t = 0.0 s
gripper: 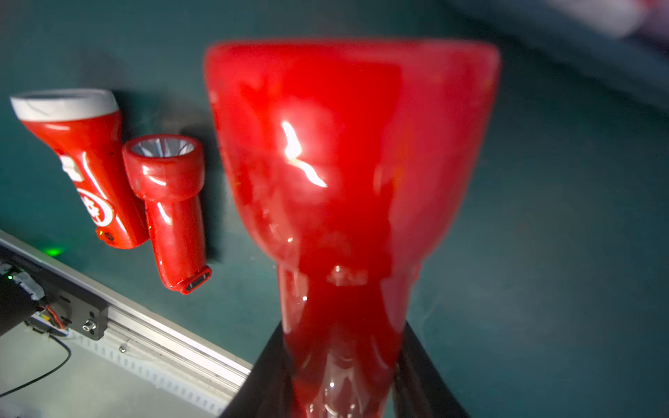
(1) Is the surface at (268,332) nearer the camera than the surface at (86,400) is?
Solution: yes
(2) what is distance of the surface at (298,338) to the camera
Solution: 2.6 inches
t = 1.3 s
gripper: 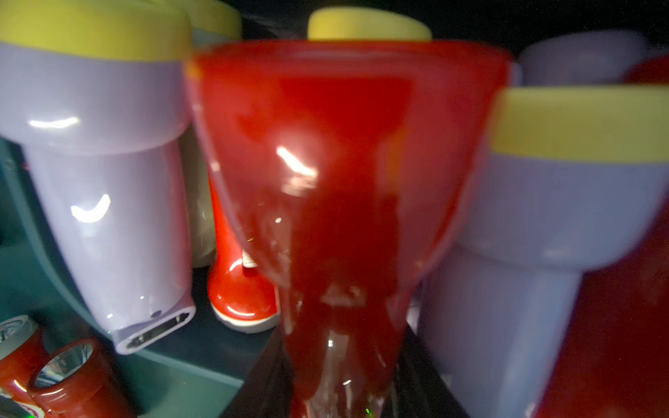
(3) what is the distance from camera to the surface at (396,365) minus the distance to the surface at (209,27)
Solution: -0.9 inches
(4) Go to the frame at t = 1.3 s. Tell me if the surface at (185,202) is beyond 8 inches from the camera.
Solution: no
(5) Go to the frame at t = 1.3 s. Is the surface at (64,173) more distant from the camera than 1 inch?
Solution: yes
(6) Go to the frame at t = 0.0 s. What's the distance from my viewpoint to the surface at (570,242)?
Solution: 6.4 inches
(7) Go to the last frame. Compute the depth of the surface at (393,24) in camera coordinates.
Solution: 2.8 inches
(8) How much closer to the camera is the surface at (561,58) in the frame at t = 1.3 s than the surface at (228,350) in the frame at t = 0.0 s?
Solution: 8.2 inches
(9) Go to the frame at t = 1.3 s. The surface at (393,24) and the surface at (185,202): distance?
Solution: 3.6 inches
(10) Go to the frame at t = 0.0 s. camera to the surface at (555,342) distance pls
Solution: 7.8 inches
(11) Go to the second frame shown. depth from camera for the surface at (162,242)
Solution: 3.3 inches
